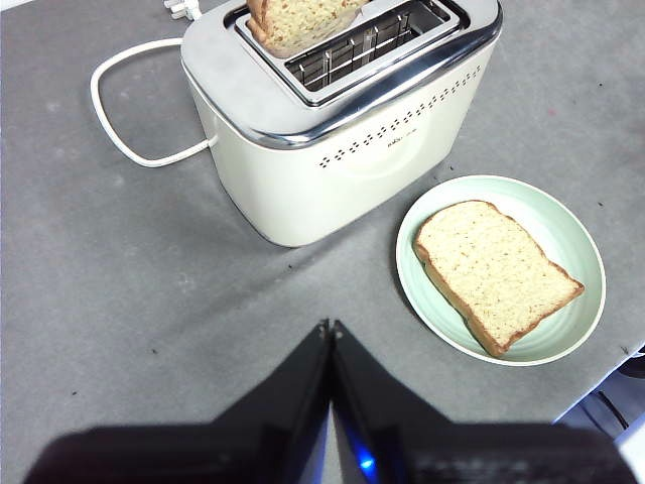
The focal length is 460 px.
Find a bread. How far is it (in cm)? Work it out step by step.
Position in the image: (485, 262)
Opposite edges: (447, 207), (538, 323)
Span in pixels = √((538 − 447)² + (323 − 207)²) = 147 px
True span ≈ 14.2 cm
Distance from the camera = focal length × true span ÷ span in pixels = 460 × 14.2 ÷ 147 = 44.4 cm
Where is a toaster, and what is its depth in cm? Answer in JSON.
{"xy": [326, 130], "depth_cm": 31.4}
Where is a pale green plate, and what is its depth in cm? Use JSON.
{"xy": [567, 244], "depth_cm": 47.6}
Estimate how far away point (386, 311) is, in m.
0.443
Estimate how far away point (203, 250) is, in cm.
46.9
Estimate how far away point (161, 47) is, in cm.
59.9
